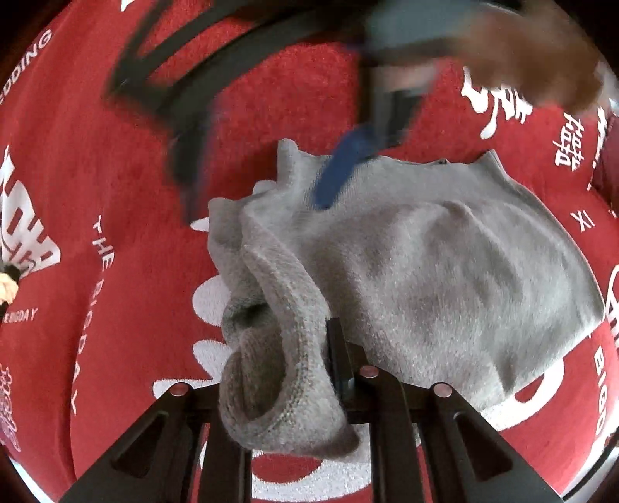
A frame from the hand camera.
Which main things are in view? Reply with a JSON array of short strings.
["grey knitted garment", "red fabric with white printing", "black gripper", "blurry dark device with a blue part"]
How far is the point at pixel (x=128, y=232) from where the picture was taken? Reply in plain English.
I'd say 10.8 inches.
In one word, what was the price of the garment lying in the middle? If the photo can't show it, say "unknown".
Unknown
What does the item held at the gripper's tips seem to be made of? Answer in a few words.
Soft knitted fabric
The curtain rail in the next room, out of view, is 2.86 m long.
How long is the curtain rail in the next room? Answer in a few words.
2.86 m
